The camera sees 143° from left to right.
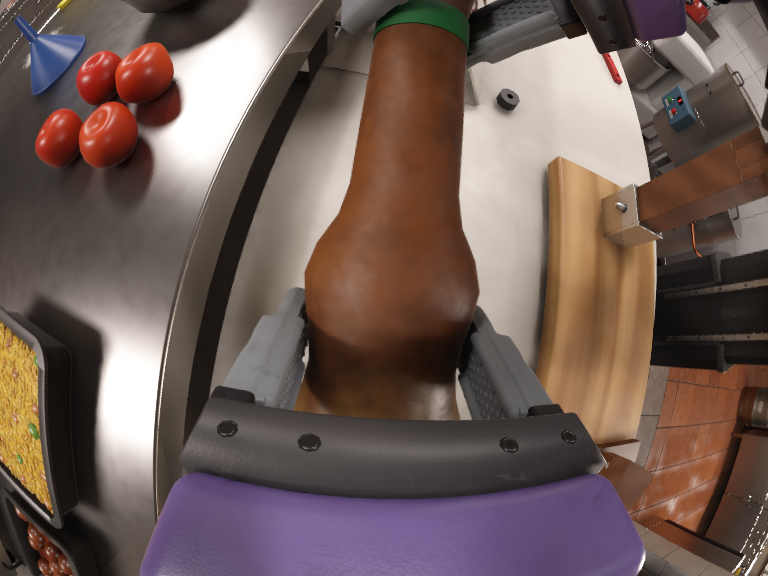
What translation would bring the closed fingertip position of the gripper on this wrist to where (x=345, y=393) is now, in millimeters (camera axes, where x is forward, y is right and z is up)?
(-37, -15, -25)

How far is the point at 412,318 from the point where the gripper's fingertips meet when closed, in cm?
4.7

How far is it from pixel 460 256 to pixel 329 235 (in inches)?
1.96

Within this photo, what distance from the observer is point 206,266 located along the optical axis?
0.694 feet

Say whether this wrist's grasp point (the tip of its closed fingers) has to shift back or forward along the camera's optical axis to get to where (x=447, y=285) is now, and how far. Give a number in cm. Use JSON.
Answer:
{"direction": "back", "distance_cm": 4.4}

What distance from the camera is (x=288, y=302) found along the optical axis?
0.127 metres

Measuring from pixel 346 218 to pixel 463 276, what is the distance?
0.160 ft

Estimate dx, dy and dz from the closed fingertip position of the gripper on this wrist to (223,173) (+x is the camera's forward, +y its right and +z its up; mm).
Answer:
(44, -120, 102)

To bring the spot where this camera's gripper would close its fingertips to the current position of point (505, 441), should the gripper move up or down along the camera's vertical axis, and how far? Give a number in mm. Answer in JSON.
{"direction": "down", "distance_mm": 18}

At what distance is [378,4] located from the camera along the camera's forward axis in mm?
84

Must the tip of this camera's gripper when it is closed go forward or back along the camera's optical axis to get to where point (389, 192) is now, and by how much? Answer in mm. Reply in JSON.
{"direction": "back", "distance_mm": 48}

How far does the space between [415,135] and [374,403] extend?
0.102m

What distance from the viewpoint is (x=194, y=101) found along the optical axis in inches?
7.61

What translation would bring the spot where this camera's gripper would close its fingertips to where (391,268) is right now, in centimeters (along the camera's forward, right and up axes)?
(-4.9, 0.2, 2.3)

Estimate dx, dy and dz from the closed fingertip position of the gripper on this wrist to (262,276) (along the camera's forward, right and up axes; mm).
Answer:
(111, -110, 27)

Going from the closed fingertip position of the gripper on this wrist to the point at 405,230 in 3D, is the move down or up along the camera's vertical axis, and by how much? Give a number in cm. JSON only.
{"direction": "up", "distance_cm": 3.6}

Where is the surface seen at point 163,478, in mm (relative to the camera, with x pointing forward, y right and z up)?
(168, -177, -153)

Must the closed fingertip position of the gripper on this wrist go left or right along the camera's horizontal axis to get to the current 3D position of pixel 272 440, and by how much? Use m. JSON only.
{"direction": "left", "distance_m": 0.022}

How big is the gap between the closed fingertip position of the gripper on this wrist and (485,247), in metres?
0.182

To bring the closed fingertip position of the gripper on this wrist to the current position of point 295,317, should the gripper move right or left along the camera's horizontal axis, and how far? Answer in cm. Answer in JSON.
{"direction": "left", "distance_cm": 3.5}
